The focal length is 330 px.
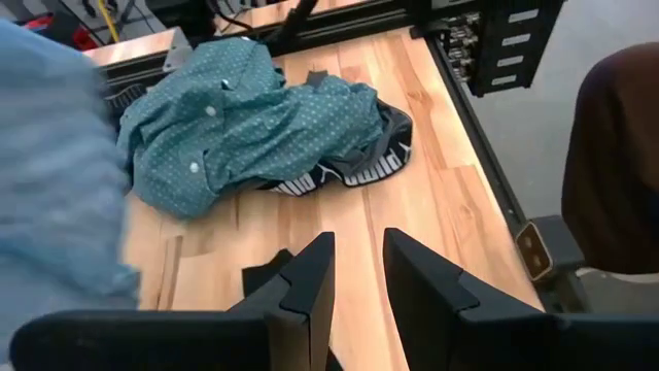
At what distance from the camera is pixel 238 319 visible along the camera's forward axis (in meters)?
0.04

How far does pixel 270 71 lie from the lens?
438 mm

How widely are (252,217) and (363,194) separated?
0.14 meters

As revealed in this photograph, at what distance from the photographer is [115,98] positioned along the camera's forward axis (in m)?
0.53

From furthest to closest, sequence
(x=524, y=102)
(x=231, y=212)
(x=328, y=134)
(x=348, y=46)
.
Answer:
(x=524, y=102) > (x=348, y=46) > (x=231, y=212) > (x=328, y=134)

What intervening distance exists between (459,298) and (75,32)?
227.6cm

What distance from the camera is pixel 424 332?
0.241 feet

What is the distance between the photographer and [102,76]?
619 millimetres

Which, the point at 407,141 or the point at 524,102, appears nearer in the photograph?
the point at 407,141

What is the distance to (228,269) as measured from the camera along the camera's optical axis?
37.2cm

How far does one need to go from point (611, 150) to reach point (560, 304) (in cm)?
48.0

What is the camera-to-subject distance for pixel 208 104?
1.272ft

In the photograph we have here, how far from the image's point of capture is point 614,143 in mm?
593

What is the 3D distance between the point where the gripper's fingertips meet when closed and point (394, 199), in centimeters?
27.7

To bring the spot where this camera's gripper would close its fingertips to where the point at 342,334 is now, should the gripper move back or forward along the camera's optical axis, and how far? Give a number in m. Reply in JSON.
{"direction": "forward", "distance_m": 0.203}

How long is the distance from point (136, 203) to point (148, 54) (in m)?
0.35

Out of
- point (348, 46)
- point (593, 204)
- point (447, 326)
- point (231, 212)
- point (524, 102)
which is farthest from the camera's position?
point (524, 102)

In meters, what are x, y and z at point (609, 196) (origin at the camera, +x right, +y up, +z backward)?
(0.547, -0.016, -0.652)

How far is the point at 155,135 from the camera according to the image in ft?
1.32

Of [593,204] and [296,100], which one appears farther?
[593,204]

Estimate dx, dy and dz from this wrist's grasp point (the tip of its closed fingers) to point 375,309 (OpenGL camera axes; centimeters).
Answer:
(3.1, -9.7, -20.9)

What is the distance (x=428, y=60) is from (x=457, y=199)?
0.803 ft

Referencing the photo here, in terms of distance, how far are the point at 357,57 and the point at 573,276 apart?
0.42 metres

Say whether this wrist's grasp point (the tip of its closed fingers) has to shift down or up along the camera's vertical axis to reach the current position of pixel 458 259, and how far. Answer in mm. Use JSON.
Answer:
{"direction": "down", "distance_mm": 51}

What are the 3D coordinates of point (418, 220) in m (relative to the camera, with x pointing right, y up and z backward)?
(0.094, -0.034, -0.361)

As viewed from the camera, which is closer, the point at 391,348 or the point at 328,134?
the point at 391,348

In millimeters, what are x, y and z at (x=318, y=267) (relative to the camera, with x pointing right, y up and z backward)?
(-3, -18, -76)
